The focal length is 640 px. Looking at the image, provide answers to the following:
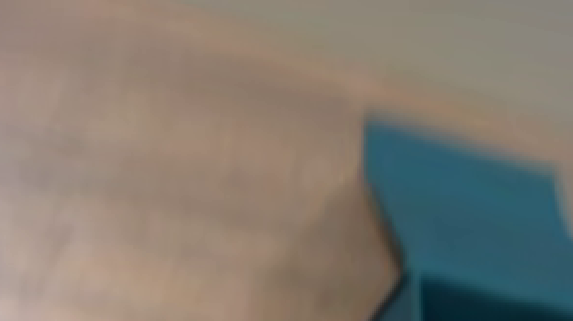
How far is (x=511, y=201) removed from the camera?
1.783 feet

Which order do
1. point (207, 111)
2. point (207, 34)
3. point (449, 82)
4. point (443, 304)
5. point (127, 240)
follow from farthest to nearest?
point (449, 82)
point (207, 34)
point (207, 111)
point (127, 240)
point (443, 304)

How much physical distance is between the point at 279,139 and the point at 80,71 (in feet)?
0.53

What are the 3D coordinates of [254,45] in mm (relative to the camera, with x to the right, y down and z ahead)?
(-28, -104, 599)

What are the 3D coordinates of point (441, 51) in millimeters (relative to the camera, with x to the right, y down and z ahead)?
(150, -104, 613)

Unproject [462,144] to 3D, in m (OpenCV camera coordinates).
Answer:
(0.165, -0.014, 0.583)

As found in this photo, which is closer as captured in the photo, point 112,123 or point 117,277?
point 117,277

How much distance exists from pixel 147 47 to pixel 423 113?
0.26 meters

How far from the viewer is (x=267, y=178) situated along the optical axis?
48.1 centimetres

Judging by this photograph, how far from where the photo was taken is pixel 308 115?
0.55m

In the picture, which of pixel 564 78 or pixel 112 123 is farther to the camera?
pixel 564 78

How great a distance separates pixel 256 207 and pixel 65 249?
0.13 metres

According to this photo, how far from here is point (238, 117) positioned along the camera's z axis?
20.53 inches

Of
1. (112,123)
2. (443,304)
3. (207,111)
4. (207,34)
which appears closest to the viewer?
(443,304)

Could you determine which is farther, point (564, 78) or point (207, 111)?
point (564, 78)

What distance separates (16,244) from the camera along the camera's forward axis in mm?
384

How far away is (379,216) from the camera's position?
0.48m

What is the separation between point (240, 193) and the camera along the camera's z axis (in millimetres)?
462

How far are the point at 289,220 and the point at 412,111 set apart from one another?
20.3cm

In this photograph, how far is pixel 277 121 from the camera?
0.53m

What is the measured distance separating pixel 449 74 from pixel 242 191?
0.906 feet

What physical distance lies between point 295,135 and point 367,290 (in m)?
0.15

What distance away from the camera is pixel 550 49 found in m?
0.60
